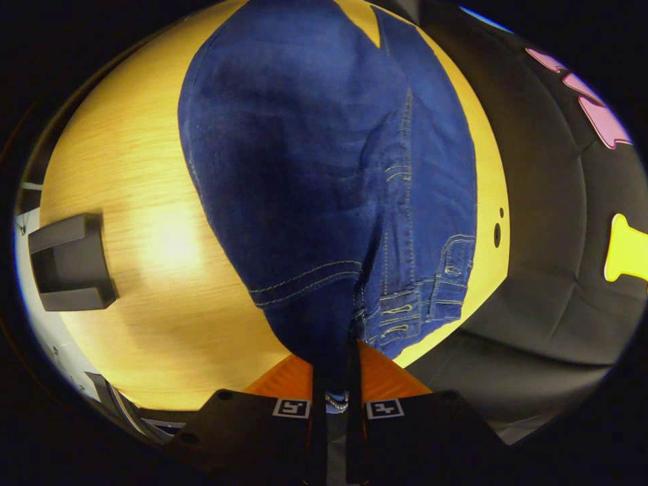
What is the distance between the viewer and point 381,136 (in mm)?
146

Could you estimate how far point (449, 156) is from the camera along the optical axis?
0.204 meters

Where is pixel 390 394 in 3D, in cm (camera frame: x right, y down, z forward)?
(2.6, 7.0, 6.4)

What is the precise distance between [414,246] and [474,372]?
578mm

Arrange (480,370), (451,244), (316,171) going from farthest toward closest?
(480,370)
(451,244)
(316,171)

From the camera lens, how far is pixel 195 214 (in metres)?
0.099

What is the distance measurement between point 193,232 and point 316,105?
0.383ft

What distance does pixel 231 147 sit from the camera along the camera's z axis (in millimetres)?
96

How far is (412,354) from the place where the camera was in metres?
0.214

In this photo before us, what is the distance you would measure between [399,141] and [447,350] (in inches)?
26.73

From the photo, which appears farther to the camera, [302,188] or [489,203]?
[489,203]

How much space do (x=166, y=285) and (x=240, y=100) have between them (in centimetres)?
12.3

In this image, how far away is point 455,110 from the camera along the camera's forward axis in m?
0.214

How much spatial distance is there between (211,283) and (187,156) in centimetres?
7.7

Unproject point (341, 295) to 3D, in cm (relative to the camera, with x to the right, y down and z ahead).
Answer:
(1.1, 3.7, 13.1)

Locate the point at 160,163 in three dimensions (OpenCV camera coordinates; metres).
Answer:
(-0.087, -0.048, 0.083)

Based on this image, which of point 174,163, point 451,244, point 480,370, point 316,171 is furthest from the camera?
point 480,370

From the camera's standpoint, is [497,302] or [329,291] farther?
[497,302]

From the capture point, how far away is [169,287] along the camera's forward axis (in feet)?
0.304

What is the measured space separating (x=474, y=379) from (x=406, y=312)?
0.539 meters

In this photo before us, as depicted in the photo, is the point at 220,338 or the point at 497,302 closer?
the point at 220,338

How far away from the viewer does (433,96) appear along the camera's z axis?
0.607 feet

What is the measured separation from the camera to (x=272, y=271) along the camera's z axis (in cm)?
11.3
